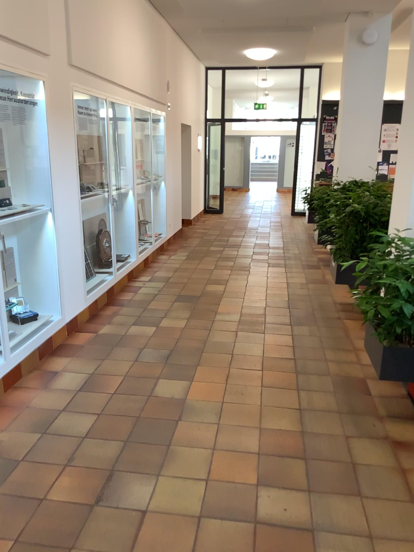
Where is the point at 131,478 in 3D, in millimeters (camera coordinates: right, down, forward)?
(-380, 1063, 2326)

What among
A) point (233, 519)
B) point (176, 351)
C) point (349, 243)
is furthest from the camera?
point (349, 243)

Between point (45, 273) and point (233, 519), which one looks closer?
point (233, 519)

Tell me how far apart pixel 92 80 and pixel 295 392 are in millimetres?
3378

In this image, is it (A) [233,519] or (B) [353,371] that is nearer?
(A) [233,519]

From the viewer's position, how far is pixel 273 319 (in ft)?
14.7

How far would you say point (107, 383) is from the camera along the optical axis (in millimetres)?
3260

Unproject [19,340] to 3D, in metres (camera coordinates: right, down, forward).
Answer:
(-1.44, 0.55, 3.53)

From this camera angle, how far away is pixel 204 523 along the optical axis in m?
2.04

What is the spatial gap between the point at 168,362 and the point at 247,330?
3.13ft

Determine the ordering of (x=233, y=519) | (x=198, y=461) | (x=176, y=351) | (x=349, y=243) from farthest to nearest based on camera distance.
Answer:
1. (x=349, y=243)
2. (x=176, y=351)
3. (x=198, y=461)
4. (x=233, y=519)

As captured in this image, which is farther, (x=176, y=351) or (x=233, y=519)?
(x=176, y=351)

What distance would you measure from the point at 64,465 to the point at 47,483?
0.14 m

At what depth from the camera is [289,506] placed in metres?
2.15

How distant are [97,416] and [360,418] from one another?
5.41 ft

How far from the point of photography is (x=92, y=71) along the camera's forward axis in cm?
436

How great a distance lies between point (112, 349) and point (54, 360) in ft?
1.55

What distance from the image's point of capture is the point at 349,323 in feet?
14.3

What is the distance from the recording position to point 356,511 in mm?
2129

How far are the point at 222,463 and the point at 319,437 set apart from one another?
62 cm

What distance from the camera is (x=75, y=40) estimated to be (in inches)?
155

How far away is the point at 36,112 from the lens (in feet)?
11.8

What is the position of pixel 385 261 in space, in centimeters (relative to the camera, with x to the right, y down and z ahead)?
(106, -5, 270)
